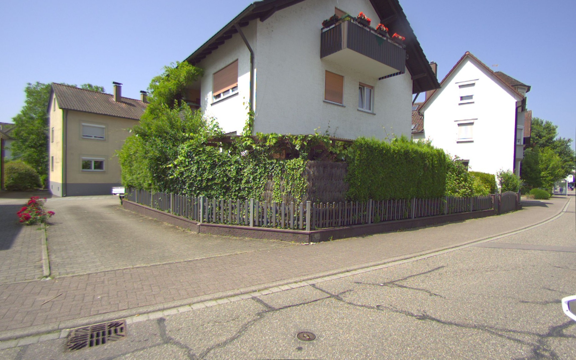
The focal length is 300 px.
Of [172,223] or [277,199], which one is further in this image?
[172,223]

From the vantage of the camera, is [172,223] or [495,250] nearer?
[495,250]

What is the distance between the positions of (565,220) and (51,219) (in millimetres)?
19184

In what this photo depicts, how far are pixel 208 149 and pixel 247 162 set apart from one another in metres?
1.18

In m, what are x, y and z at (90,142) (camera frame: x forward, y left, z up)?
(25.79, 17.47, 3.37)

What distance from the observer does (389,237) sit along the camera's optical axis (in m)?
7.57

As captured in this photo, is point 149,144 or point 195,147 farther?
point 149,144

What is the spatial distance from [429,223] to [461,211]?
112 inches

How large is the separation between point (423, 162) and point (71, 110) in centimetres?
2763

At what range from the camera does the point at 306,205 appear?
6.88 m

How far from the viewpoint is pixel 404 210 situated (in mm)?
9370

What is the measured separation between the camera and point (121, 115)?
27188 mm

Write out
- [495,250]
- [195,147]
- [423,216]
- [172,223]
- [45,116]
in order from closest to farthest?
[495,250]
[195,147]
[172,223]
[423,216]
[45,116]

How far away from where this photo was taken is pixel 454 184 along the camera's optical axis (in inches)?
473

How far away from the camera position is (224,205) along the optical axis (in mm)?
7602

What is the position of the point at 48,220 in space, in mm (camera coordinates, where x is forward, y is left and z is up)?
(9559, 7834, -1204)

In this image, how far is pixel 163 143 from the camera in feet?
29.3

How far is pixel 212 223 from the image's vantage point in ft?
24.8

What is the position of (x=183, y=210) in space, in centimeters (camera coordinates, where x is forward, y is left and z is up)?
(860, 310, -78)

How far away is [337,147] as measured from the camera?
778 centimetres

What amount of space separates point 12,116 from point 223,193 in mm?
38764

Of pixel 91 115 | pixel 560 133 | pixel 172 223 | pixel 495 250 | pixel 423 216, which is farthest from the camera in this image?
pixel 560 133

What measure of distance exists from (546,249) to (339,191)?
190 inches
